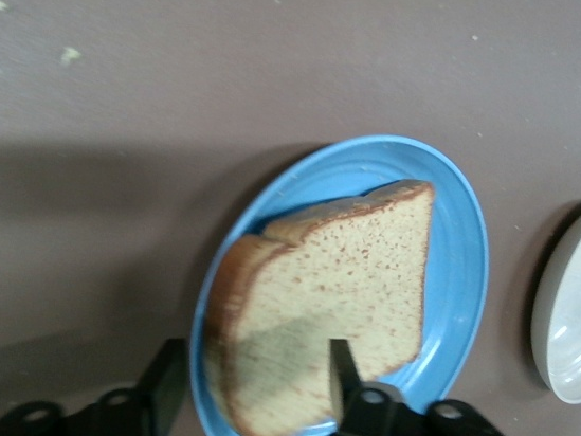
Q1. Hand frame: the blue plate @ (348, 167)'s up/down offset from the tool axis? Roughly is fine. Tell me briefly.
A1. About 76 millimetres up.

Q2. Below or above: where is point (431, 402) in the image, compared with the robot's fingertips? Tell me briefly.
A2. Point (431, 402) appears below the robot's fingertips in the image.

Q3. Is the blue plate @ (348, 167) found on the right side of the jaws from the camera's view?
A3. yes

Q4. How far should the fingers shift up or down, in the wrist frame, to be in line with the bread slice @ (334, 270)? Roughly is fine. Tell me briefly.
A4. Around 28 millimetres up, I think.

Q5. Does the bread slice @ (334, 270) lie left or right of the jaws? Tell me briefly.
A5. From what I can see, right.

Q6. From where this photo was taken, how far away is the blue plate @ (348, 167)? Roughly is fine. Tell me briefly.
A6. Maybe 214 millimetres.

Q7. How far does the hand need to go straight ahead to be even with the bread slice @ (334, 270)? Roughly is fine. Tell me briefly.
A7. Roughly 33 millimetres.

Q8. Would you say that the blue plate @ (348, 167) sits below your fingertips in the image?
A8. No.

